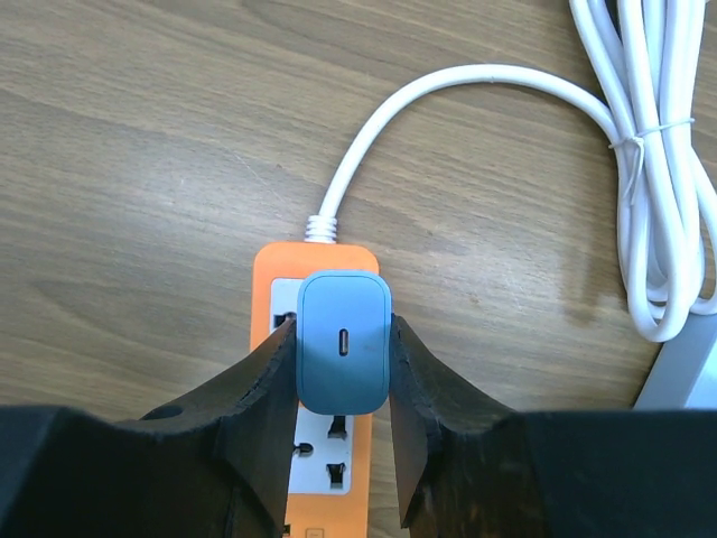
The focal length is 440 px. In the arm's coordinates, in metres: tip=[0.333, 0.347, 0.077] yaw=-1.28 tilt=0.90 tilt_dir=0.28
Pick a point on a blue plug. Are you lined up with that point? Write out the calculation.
Blue plug: pixel (344, 305)
Spot straight below the gripper: (345, 329)
Gap right in the image ≈ 0.001 m
Gap up in the image ≈ 0.009 m
Image right, in the arm's axes = (cos(yaw), sin(yaw)) = (cos(-1.28), sin(-1.28)) = (0.287, -0.958)
Image up, in the arm's axes = (-sin(yaw), cos(yaw)) = (0.958, 0.287)
Move = gap right × image right + gap up × image up = 0.001 × (0.287, -0.958) + 0.009 × (0.958, 0.287) = (0.009, 0.002) m
Target = tip + move = (0.333, 0.347) + (0.009, 0.002) = (0.342, 0.349) m
Length of the move = √(0.009² + 0.002²) = 0.009 m
Lined up (within 0.02 m)? 0.009 < 0.02, so yes
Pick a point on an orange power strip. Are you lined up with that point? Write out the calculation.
Orange power strip: pixel (315, 516)
Spot straight below the gripper: (345, 329)
Gap right in the image ≈ -0.013 m
Gap up in the image ≈ -0.075 m
Image right, in the arm's axes = (cos(yaw), sin(yaw)) = (cos(-1.28), sin(-1.28)) = (0.287, -0.958)
Image up, in the arm's axes = (-sin(yaw), cos(yaw)) = (0.958, 0.287)
Move = gap right × image right + gap up × image up = -0.013 × (0.287, -0.958) + (-0.075) × (0.958, 0.287) = (-0.076, -0.009) m
Target = tip + move = (0.333, 0.347) + (-0.076, -0.009) = (0.257, 0.338) m
Length of the move = √((-0.076)² + (-0.009)²) = 0.077 m
Lined up (within 0.02 m)? 0.077 ≥ 0.02, so no
